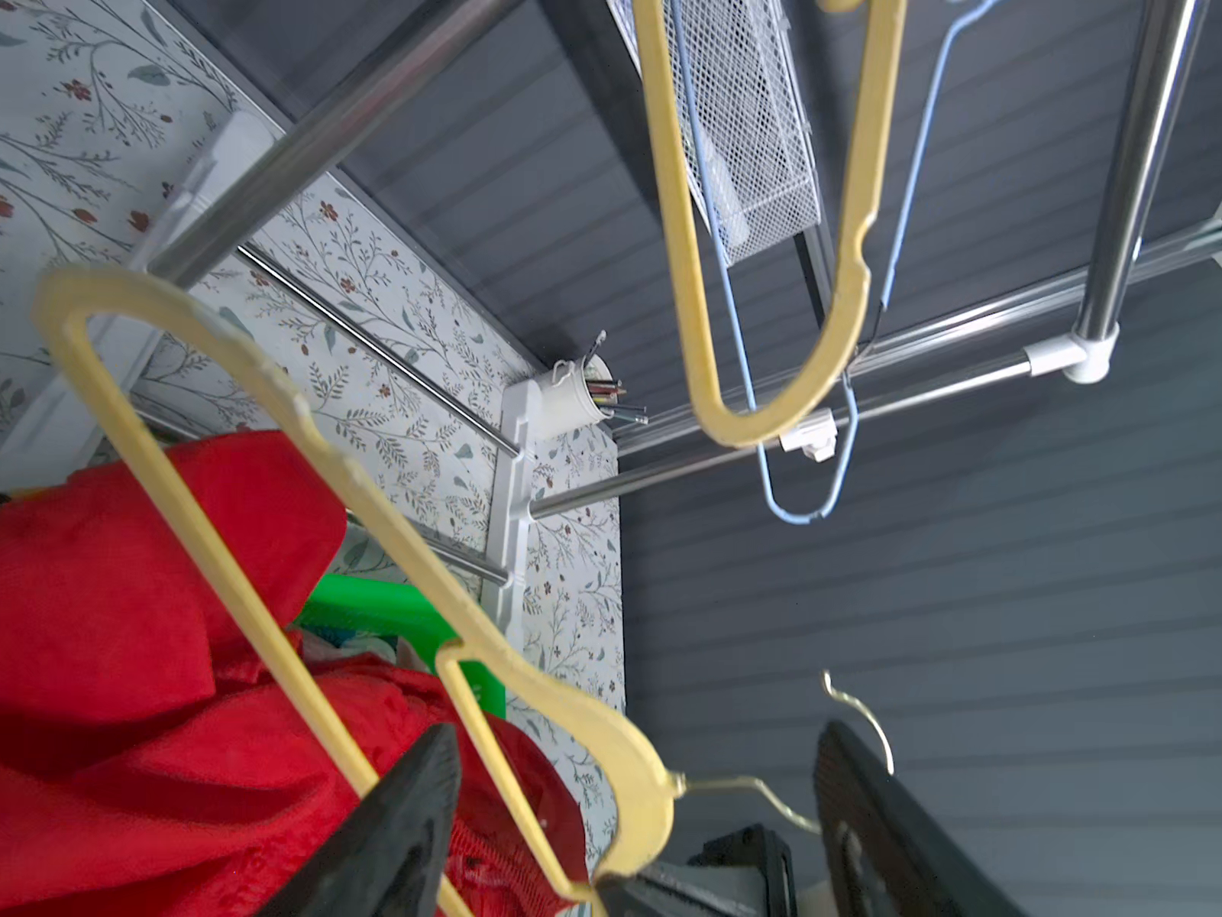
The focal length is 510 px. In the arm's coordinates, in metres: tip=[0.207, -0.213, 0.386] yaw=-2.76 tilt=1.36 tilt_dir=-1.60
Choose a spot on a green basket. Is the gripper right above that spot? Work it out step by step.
Green basket: at (387, 609)
Going straight down, the gripper lands at: (147, 799)
Error right in the image ~ 0.140 m
Error up in the image ~ 0.126 m
Image right, in the arm's axes = (cos(yaw), sin(yaw)) = (cos(-2.76), sin(-2.76)) = (-0.928, -0.372)
Image up, in the arm's axes = (-sin(yaw), cos(yaw)) = (0.372, -0.928)
Move = error right * image right + error up * image up = 0.140 * (-0.928, -0.372) + 0.126 * (0.372, -0.928) = (-0.083, -0.169) m
Target = tip + move = (0.207, -0.213) + (-0.083, -0.169) = (0.124, -0.382) m
Distance to move = sqrt((-0.083)**2 + (-0.169)**2) = 0.188 m
Lined up (within 0.02 m)? 0.188 >= 0.02, so no
